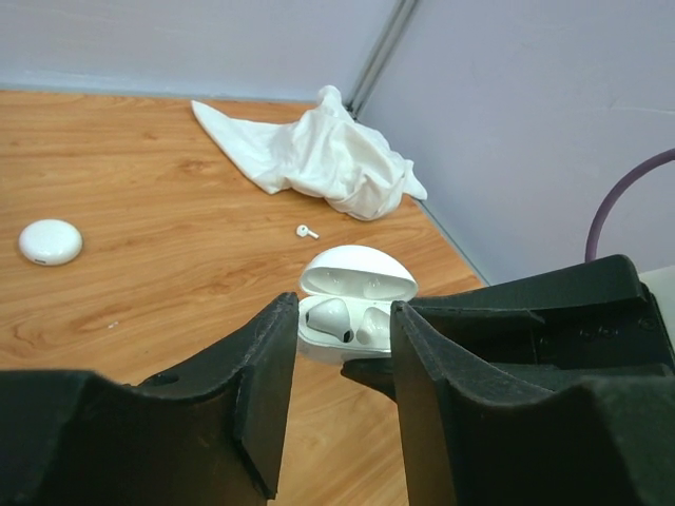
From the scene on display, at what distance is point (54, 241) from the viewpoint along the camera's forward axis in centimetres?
38.3

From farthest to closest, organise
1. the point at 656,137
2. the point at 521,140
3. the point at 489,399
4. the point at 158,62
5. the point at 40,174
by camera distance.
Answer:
the point at 521,140
the point at 158,62
the point at 656,137
the point at 40,174
the point at 489,399

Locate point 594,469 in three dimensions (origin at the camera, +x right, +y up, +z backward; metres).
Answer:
(0.020, -0.017, -0.032)

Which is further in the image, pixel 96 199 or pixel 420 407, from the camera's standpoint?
pixel 96 199

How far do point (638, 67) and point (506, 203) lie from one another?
262mm

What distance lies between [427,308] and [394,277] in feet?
0.094

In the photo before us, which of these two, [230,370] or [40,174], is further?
[40,174]

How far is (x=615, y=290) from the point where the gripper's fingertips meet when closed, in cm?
11.5

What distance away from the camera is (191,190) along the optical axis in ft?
1.725

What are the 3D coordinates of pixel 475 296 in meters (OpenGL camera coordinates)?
(0.058, -0.018, -0.181)

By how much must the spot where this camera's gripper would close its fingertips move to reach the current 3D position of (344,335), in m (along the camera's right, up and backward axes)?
(0.001, -0.011, -0.004)

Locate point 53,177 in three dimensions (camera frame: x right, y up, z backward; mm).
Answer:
(-321, 87, -449)

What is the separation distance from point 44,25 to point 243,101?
286mm

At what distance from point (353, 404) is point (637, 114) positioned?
21.22 inches

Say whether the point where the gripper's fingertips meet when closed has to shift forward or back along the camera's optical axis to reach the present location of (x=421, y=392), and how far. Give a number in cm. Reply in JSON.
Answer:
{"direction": "back", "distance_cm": 6.6}

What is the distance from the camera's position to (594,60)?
0.580m

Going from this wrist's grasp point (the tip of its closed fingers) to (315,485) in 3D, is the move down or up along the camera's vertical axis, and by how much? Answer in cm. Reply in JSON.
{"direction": "down", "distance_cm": 18.7}

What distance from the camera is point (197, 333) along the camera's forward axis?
409 mm

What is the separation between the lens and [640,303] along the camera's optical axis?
0.166 m

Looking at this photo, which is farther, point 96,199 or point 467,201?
point 467,201

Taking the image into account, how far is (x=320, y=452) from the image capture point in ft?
1.271

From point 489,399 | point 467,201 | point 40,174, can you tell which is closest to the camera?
point 489,399

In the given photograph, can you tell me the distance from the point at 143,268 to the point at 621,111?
65.0 centimetres

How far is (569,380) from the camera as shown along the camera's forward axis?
0.158 metres

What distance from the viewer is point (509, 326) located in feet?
0.618

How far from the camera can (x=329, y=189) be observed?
0.583 meters

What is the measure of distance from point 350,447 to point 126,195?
374 mm
